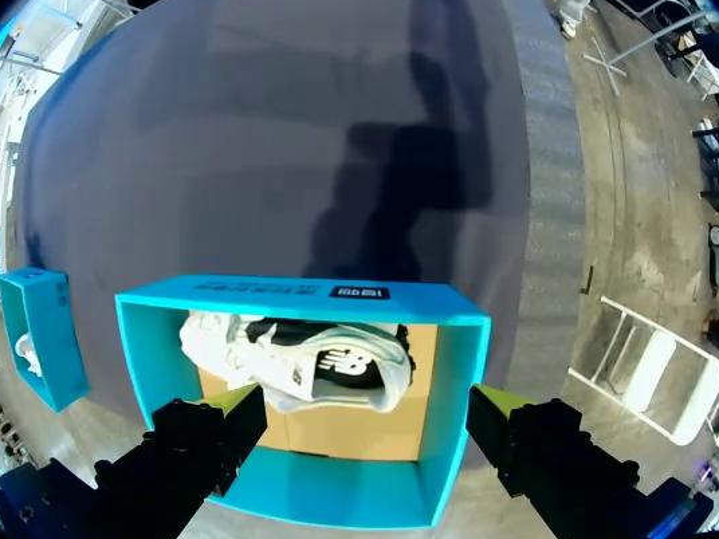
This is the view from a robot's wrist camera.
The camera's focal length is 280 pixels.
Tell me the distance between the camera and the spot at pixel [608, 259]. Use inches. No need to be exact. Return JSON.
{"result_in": 40}
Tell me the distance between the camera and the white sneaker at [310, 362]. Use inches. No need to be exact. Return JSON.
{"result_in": 10}
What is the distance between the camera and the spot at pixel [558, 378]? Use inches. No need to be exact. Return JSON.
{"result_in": 14}
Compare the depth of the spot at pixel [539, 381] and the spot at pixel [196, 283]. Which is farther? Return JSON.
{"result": "spot at pixel [539, 381]"}
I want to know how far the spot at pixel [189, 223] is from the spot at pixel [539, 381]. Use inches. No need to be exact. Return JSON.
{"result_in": 23}
